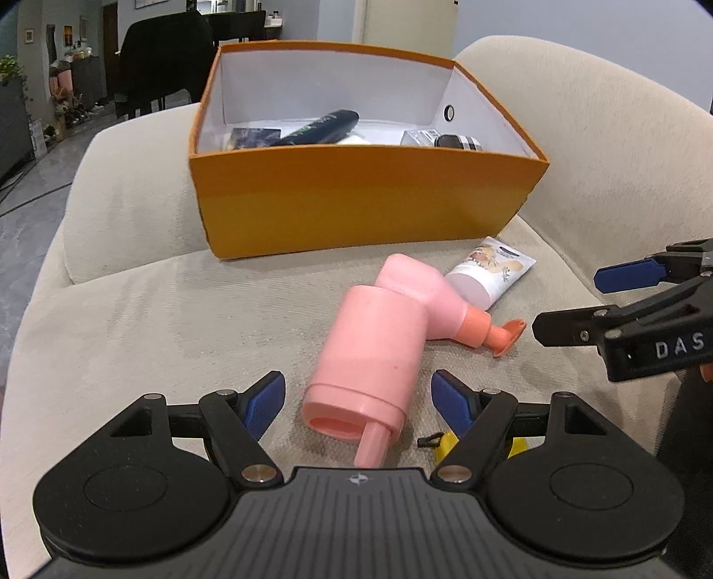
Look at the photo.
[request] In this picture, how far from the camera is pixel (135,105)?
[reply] 136.4 cm
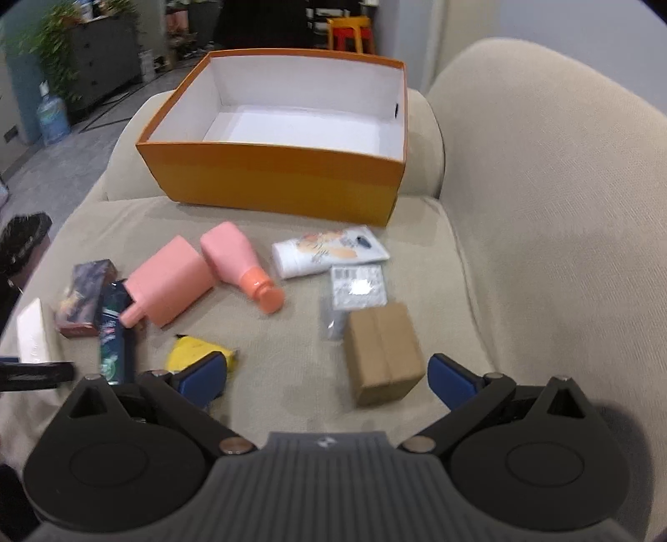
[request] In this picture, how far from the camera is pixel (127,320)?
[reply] 22.2 cm
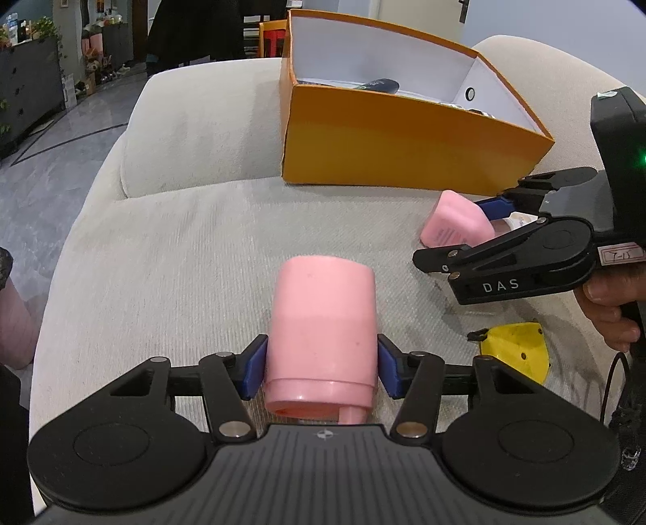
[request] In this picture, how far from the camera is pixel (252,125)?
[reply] 33.0 cm
